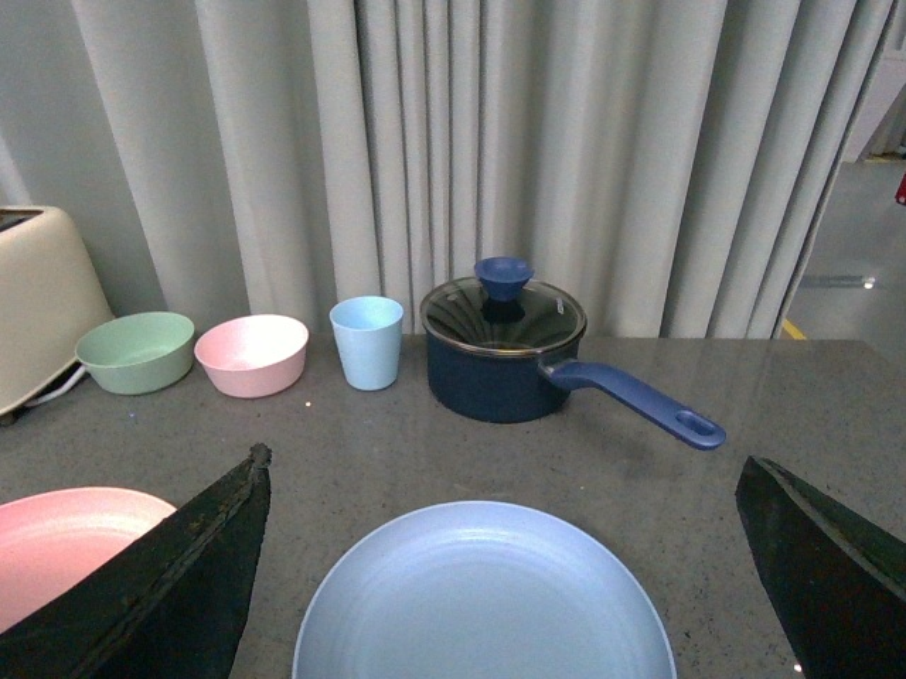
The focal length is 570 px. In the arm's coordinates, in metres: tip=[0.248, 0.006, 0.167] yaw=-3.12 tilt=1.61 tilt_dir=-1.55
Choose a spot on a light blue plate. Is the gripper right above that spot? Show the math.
Light blue plate: pixel (480, 594)
Spot straight below the gripper: below the picture
Offset right in the picture ≈ 0.002 m
Offset up in the picture ≈ 0.180 m
Picture right, in the arm's axes = (cos(yaw), sin(yaw)) = (cos(-3.12), sin(-3.12)) = (-1.000, -0.022)
Picture up, in the arm's axes = (-sin(yaw), cos(yaw)) = (0.022, -1.000)
Move = offset right × picture right + offset up × picture up = 0.002 × (-1.000, -0.022) + 0.180 × (0.022, -1.000) = (0.002, -0.180) m
Goal = tip + move = (0.248, 0.006) + (0.002, -0.180) = (0.250, -0.174) m
Distance to move = √(0.002² + (-0.180)²) = 0.180 m
Lined up (within 0.02 m)? 0.180 ≥ 0.02, so no
